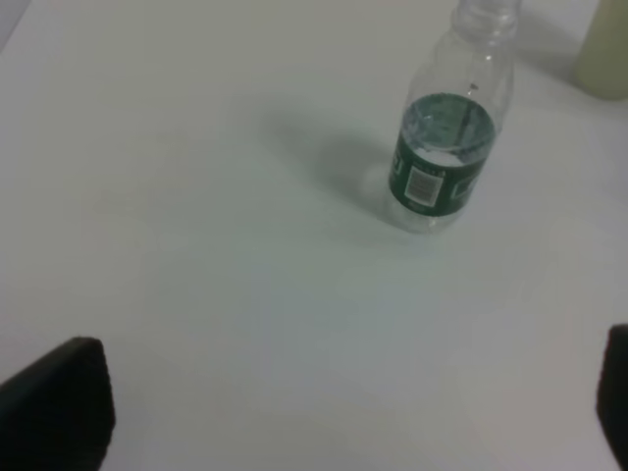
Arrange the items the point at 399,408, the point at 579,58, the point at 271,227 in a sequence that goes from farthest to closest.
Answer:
1. the point at 579,58
2. the point at 271,227
3. the point at 399,408

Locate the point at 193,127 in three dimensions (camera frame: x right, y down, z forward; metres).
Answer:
(-0.093, -0.082, 0.468)

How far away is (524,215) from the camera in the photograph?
42.6cm

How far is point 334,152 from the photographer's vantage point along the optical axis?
18.03 inches

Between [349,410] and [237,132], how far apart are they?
236mm

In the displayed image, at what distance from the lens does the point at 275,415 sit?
0.327 meters

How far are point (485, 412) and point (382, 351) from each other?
65 mm

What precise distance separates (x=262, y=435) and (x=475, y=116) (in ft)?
0.685

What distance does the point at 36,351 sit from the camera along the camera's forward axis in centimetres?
34.4

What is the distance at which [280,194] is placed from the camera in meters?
0.429

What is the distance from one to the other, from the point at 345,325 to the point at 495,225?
135 mm

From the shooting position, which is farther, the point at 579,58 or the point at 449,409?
the point at 579,58

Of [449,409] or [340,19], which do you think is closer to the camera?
[449,409]

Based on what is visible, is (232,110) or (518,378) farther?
(232,110)

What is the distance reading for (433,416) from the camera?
13.01 inches

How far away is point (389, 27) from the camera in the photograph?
55.8 cm

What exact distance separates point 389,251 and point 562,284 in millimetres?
113

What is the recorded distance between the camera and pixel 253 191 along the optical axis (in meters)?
0.429

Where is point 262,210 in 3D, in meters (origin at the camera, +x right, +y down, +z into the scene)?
(-0.035, -0.015, 0.418)

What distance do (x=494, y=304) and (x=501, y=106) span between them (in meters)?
0.123

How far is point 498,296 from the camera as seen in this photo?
1.253 feet

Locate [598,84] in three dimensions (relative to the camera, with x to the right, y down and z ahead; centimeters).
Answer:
(23.4, -12.0, 49.4)

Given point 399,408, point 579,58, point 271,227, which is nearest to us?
point 399,408
